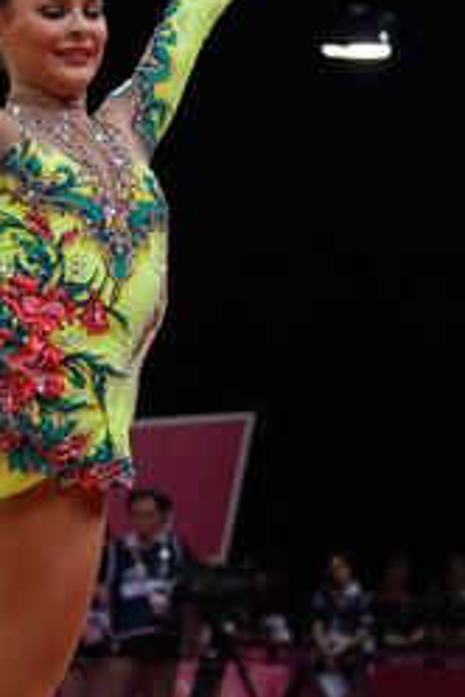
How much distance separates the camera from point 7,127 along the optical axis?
448cm

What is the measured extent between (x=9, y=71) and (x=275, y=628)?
542 inches

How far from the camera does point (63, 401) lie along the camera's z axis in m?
4.34

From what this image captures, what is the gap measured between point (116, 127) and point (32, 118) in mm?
200

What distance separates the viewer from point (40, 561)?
434cm

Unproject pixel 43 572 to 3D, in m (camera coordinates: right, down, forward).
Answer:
(-0.29, 0.34, 4.34)

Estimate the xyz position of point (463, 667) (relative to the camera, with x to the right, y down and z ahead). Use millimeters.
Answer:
(1455, 2011, 18123)

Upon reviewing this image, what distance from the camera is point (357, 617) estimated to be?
56.7 ft

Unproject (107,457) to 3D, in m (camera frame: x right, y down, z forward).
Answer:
(-0.19, 0.17, 4.38)

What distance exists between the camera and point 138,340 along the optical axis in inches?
179

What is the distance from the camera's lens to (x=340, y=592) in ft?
56.8

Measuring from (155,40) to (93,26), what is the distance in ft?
0.95

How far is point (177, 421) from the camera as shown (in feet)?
71.2

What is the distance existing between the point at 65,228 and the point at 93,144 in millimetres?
221

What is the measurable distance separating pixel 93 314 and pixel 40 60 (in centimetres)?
45

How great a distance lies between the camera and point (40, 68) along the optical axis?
181 inches

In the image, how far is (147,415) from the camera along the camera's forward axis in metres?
22.7

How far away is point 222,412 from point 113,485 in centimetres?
1796
